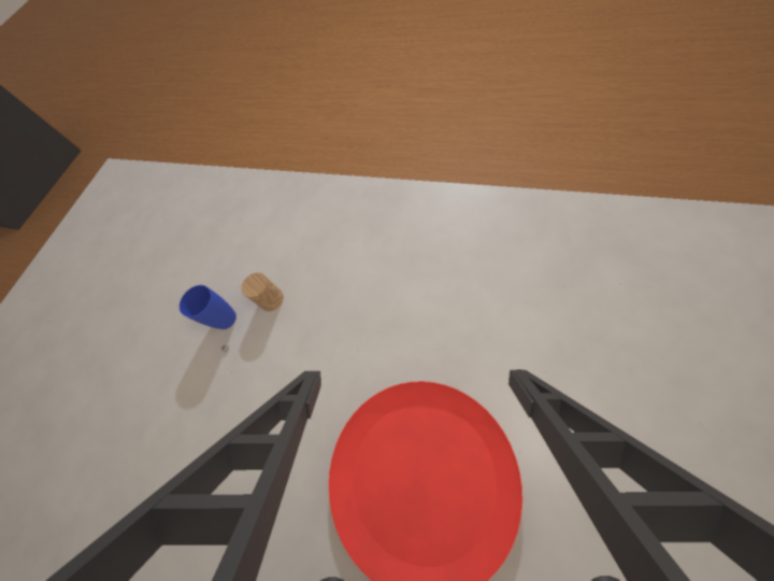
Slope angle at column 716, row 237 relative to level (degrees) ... 0
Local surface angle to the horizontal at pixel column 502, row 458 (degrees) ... 35
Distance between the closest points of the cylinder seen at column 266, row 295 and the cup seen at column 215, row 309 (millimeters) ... 32
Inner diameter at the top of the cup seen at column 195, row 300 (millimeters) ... 44
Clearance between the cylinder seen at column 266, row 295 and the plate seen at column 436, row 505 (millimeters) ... 193
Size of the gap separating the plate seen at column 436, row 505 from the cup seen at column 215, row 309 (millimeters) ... 225
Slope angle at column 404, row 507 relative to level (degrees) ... 0
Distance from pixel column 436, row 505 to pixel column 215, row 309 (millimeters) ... 353
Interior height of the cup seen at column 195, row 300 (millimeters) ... 60
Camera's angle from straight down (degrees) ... 28
